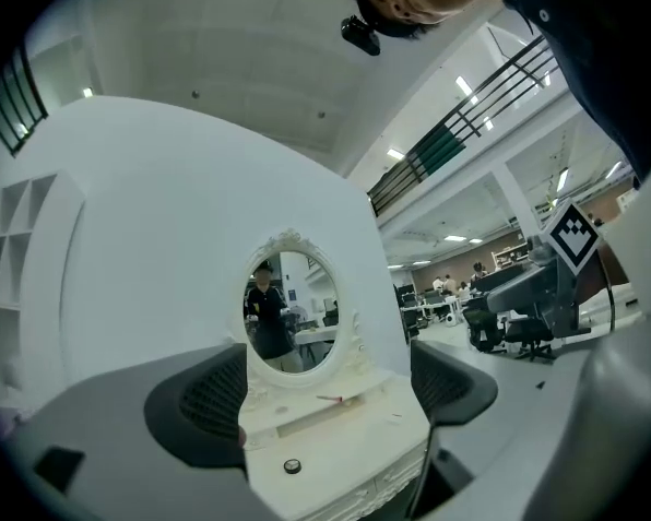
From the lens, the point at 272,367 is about 62.4 cm away.
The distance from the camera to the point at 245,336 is 61.3 cm.
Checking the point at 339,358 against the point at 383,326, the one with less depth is the point at 339,358.
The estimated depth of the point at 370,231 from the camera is 123.8 cm.
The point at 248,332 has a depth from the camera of 64.8 cm.
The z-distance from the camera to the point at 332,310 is 87.2 cm.
